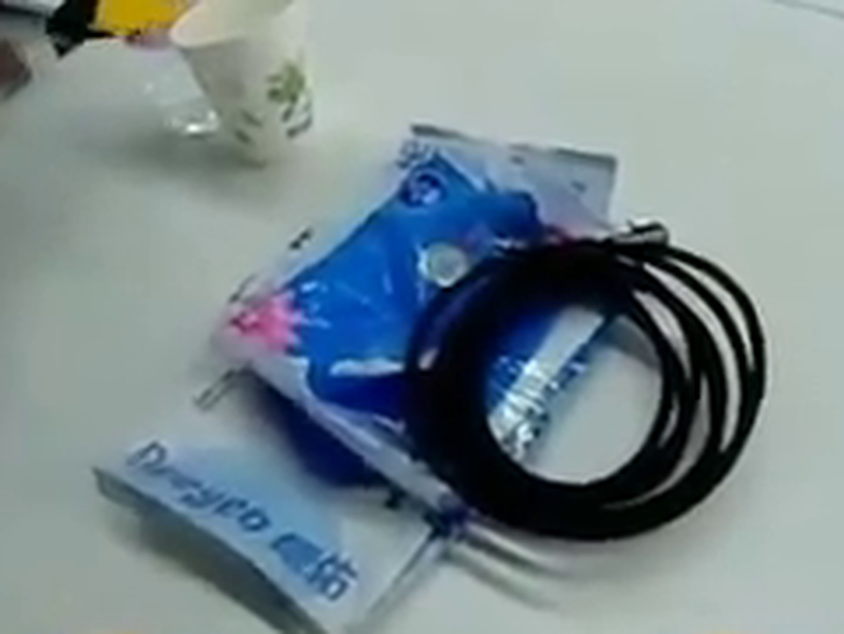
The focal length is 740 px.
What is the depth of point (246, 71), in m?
0.33
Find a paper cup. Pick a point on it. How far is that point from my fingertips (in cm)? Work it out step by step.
Where the fingertips would meet: at (456, 625), depth ≈ 12.8 cm
Paper cup: at (243, 47), depth ≈ 31.6 cm
Ahead = object depth − fingertip depth = 31.6 − 12.8 = 18.8 cm
Right of the fingertips ≈ -8.0 cm
Down from the fingertips ≈ -18.1 cm
Distance = √(ahead² + right² + down²) = √(18.8² + (-8.0)² + (-18.1)²) = 27.3 cm
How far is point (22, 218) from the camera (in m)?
0.41
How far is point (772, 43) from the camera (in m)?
0.37
